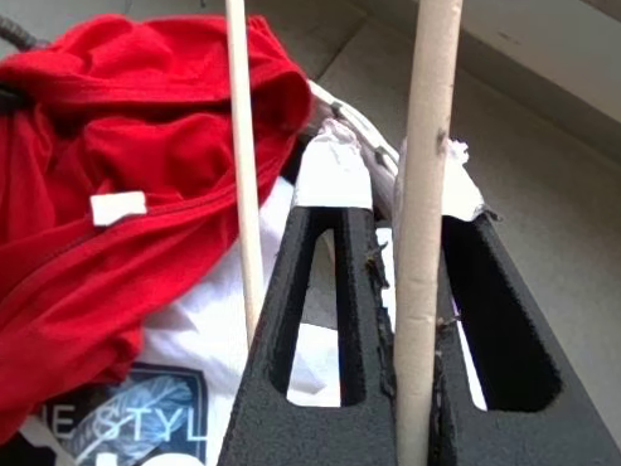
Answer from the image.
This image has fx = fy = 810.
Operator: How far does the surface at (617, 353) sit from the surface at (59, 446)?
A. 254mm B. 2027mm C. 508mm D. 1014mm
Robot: C.
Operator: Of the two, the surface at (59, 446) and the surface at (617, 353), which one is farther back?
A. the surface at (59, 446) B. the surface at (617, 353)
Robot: B.
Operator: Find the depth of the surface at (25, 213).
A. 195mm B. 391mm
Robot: B.
